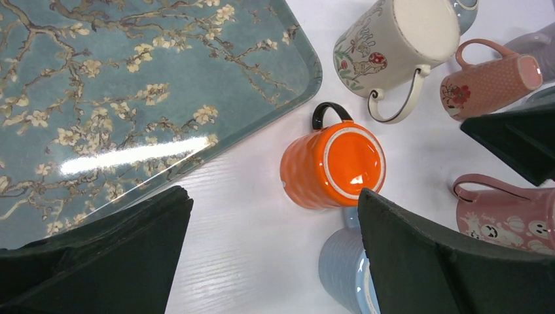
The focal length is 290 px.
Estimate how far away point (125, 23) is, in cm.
28.6
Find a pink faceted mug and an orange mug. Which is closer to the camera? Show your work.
Pink faceted mug: at (490, 84), depth ≈ 39.0 cm
Orange mug: at (332, 159), depth ≈ 26.3 cm
Depths: 26.3 < 39.0
Answer: orange mug
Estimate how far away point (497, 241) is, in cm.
38.3
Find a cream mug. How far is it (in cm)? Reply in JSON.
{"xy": [401, 39], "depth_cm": 28.8}
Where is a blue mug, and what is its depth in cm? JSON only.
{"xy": [343, 265], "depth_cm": 28.2}
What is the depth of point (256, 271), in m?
0.30
